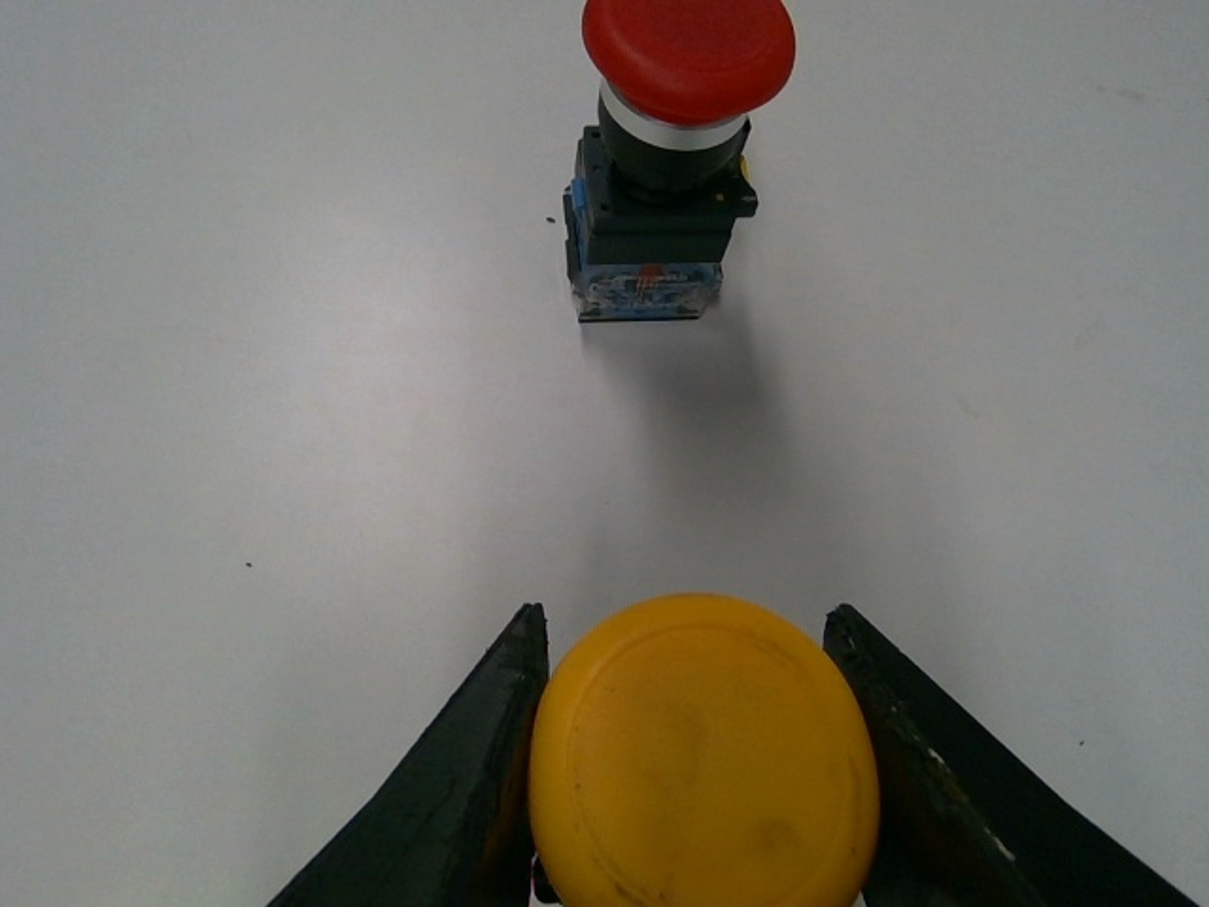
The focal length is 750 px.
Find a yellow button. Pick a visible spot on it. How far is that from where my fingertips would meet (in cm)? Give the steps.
Where the fingertips would meet: pixel (665, 631), depth ~ 10.0 cm
Yellow button: pixel (703, 775), depth ~ 7.4 cm
Forward = object depth - fingertip depth = 7.4 - 10.0 = -2.6 cm
Right of the fingertips ~ 0.2 cm
Down from the fingertips ~ 0.8 cm
Distance = sqrt(forward**2 + right**2 + down**2) = sqrt((-2.6)**2 + 0.2**2 + 0.8**2) = 2.7 cm
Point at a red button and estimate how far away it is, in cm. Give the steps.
Location: (690, 61)
Edges: (595, 63), (792, 63)
Size in pixels = 792 - 595 = 197 px
True size ~ 3.4 cm
Distance from the camera = focal length * true size / size in pixels = 750 * 3.4 / 197 = 12.9 cm
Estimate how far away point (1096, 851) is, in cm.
6.0
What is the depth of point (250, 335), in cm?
17.8
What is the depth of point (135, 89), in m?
0.199
